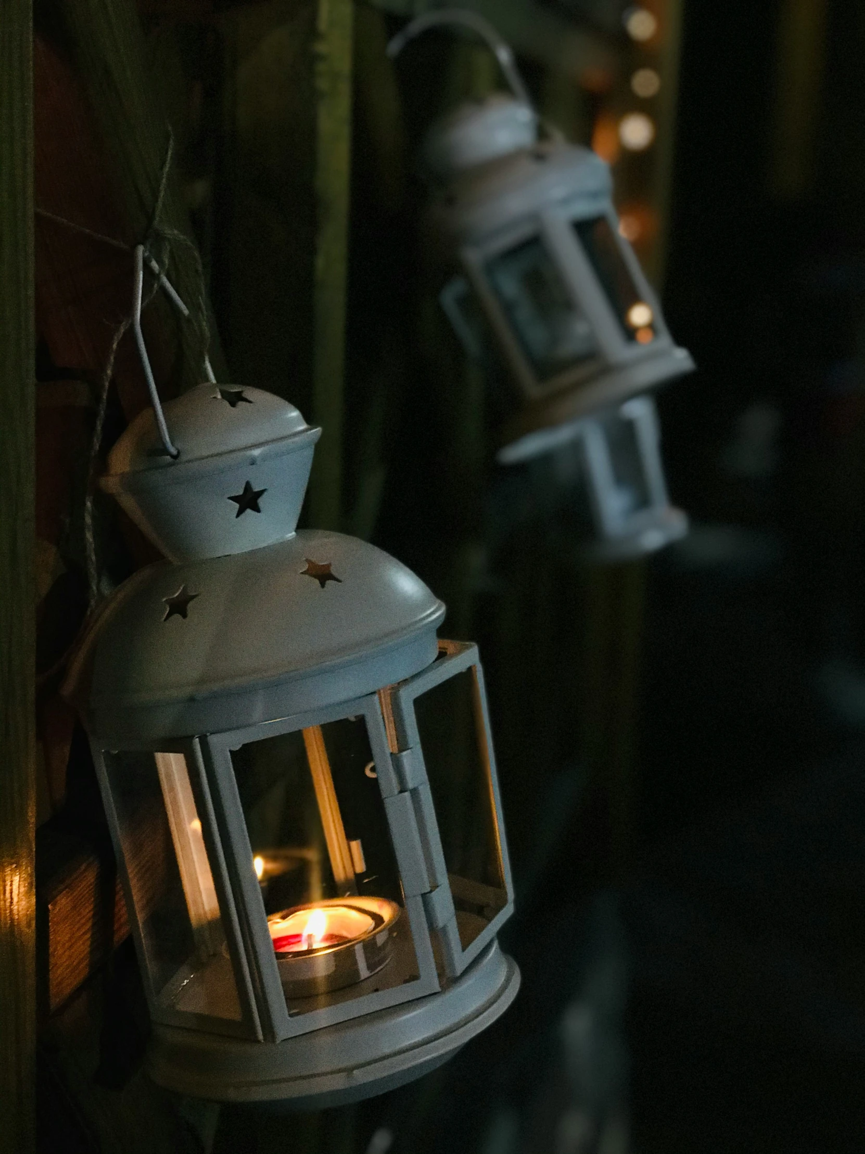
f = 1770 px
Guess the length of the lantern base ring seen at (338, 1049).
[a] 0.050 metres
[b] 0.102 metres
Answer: [b] 0.102 metres
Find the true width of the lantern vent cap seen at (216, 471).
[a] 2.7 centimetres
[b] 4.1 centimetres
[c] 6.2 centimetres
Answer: [c] 6.2 centimetres
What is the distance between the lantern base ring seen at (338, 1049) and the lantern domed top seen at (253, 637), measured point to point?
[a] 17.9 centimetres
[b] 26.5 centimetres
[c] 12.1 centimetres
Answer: [c] 12.1 centimetres
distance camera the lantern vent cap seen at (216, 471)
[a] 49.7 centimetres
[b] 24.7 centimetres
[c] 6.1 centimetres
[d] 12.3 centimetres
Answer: [a] 49.7 centimetres
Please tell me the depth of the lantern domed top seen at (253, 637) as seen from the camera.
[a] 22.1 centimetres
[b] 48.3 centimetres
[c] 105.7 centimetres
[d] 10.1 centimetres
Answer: [b] 48.3 centimetres
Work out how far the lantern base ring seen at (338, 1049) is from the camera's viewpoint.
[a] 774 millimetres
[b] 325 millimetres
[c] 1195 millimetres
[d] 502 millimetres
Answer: [d] 502 millimetres
